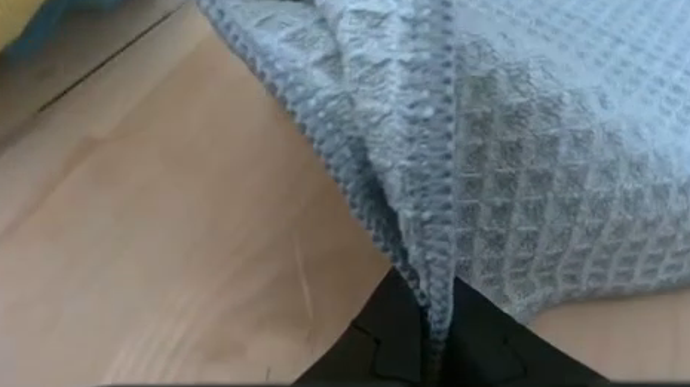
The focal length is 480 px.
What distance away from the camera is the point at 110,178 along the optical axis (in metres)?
0.15

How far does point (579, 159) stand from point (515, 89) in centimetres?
2.3

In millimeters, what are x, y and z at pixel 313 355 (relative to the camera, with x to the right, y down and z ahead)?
(-8, 40, 119)

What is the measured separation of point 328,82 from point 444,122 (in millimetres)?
20

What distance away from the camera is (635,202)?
11.5 centimetres

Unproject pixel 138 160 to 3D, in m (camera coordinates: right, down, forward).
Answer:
(-0.063, -0.010, 0.153)

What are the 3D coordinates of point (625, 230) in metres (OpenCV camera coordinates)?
(0.071, 0.009, 0.117)

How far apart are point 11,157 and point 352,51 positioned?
0.415 ft

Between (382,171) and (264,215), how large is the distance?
0.236 feet

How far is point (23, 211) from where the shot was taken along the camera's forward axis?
14.1 centimetres

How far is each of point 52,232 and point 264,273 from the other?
0.198 feet

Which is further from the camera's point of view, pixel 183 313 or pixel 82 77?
pixel 82 77

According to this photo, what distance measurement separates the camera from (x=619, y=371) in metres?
0.12

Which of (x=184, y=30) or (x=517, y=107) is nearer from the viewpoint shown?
(x=517, y=107)

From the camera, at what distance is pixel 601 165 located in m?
0.11

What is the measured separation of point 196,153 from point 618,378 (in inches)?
5.37

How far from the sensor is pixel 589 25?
0.548ft

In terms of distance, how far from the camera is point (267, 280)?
0.428 feet

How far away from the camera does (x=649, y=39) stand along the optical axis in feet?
0.53

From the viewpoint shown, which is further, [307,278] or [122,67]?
[122,67]

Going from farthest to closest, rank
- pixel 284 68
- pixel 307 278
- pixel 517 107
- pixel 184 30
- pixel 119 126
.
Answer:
pixel 184 30 → pixel 119 126 → pixel 307 278 → pixel 517 107 → pixel 284 68

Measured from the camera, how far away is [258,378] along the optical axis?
116mm

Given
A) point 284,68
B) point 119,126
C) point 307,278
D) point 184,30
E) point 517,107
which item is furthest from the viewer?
point 184,30
